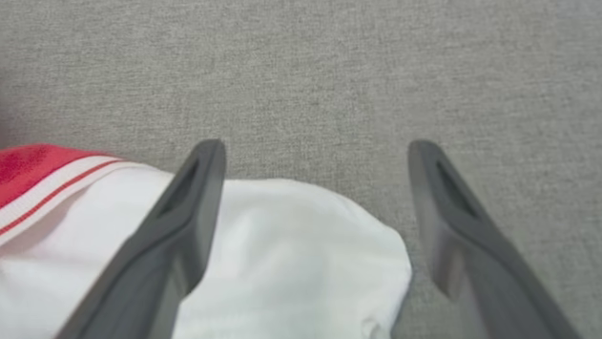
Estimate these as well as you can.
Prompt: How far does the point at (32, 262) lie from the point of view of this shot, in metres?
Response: 0.146 m

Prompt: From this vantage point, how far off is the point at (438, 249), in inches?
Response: 3.4 in

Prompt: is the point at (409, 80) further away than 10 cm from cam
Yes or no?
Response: yes

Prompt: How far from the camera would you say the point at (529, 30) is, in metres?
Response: 0.198 m

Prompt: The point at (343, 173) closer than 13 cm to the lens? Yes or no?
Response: no

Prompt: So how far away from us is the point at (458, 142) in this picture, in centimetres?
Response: 18.0 cm

